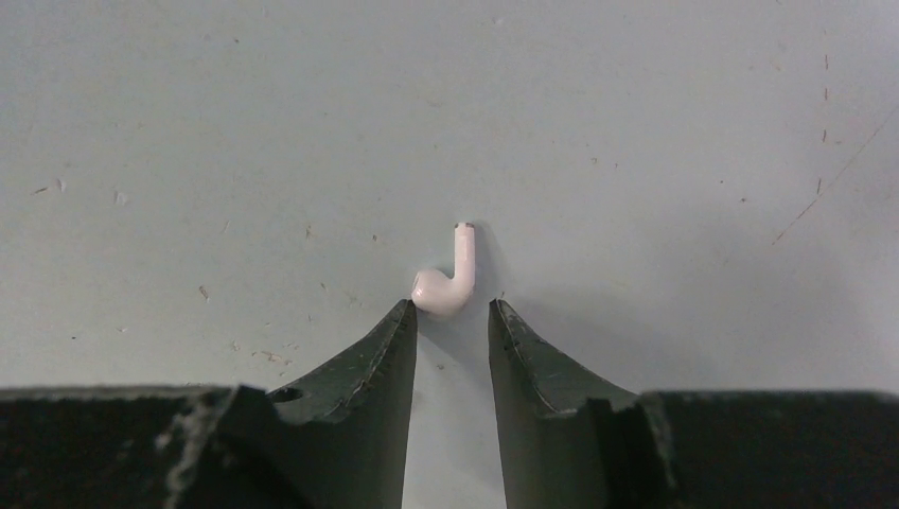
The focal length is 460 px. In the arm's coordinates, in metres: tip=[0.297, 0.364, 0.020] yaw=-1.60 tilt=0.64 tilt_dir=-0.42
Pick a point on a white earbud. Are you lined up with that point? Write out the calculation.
White earbud: pixel (441, 294)
Going straight down, the gripper lands at: (450, 307)
Error right in the image ≈ -0.002 m
Error up in the image ≈ 0.004 m
Image right, in the arm's axes = (cos(yaw), sin(yaw)) = (cos(-1.60), sin(-1.60)) = (-0.029, -1.000)
Image up, in the arm's axes = (-sin(yaw), cos(yaw)) = (1.000, -0.029)
Move = error right * image right + error up * image up = -0.002 * (-0.029, -1.000) + 0.004 * (1.000, -0.029) = (0.004, 0.002) m
Target = tip + move = (0.297, 0.364) + (0.004, 0.002) = (0.301, 0.366) m
Distance to move = sqrt(0.004^2 + 0.002^2) = 0.004 m
Lined up (within 0.02 m)? 0.004 < 0.02, so yes
